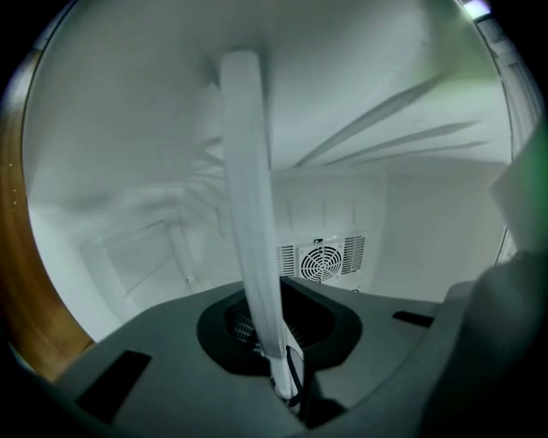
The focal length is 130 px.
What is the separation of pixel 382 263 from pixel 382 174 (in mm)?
185

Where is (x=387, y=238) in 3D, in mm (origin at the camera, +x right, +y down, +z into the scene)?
(226, 41, 210)

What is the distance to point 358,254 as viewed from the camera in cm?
23.4

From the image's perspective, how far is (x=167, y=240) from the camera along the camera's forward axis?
17.3 centimetres

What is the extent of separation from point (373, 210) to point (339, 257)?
113 millimetres

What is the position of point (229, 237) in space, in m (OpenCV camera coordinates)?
(-0.078, 0.034, 0.214)

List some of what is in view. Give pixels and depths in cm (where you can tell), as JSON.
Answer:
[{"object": "round fan vent", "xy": [323, 261], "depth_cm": 23.4}, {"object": "shelf", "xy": [250, 215]}, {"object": "moulded ledges", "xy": [141, 240]}]

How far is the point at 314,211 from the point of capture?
0.695 ft

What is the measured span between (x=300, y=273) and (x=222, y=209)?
188 mm

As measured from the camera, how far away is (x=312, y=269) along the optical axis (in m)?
0.237

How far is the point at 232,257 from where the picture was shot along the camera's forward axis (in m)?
0.223

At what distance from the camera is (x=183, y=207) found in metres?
0.197

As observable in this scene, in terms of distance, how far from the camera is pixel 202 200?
0.198 m

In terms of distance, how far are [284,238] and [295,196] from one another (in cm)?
7.4

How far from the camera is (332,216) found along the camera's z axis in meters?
0.214
